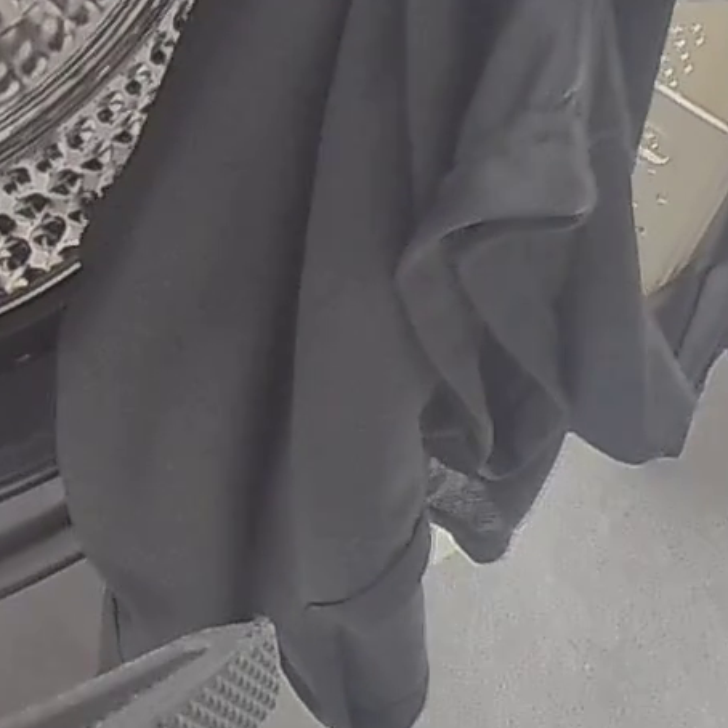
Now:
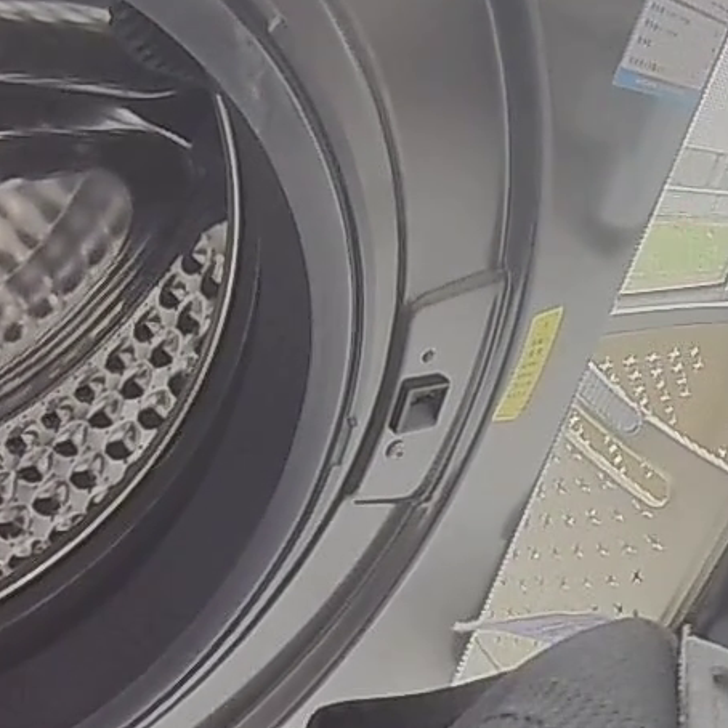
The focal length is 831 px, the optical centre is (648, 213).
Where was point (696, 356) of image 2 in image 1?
[700, 32]
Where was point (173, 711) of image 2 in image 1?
hidden
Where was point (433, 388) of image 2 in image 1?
hidden
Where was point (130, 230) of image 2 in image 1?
out of view
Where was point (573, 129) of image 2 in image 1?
out of view
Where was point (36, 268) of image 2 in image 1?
out of view
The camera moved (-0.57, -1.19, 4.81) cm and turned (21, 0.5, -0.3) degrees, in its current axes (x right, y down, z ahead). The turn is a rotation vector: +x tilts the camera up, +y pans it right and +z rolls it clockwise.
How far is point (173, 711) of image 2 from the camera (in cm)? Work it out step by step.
Match in image 1: hidden, so can't triangulate
Estimated depth ≈ 26.0 cm
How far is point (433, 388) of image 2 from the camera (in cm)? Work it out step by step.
Match in image 1: hidden, so can't triangulate
Estimated depth ≈ 30.7 cm
